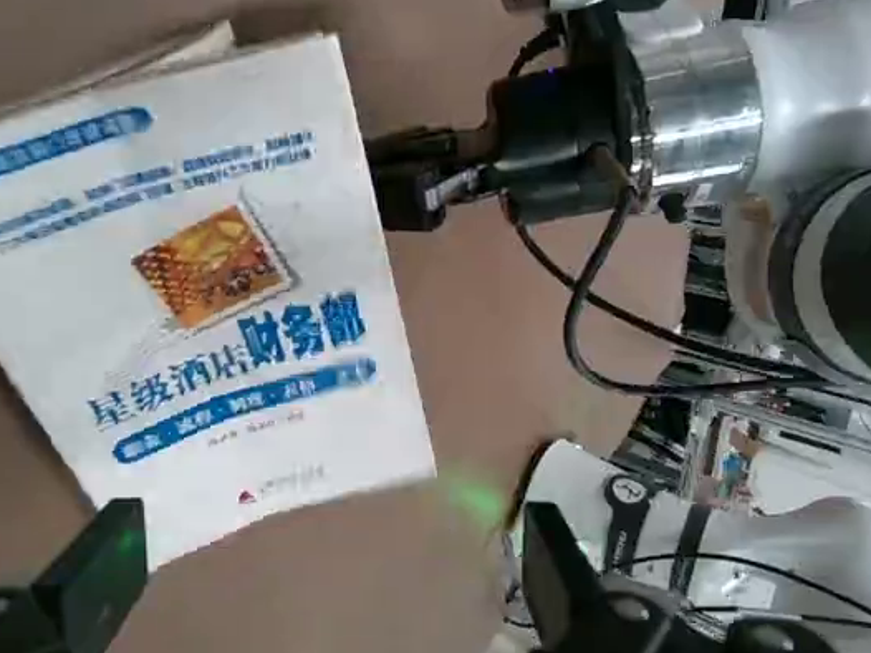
> Please say distance from gripper finger tip until the book @ (154, 237). Reply in plain English.
The distance from the fingertips to the book @ (154, 237) is 14.3 cm.
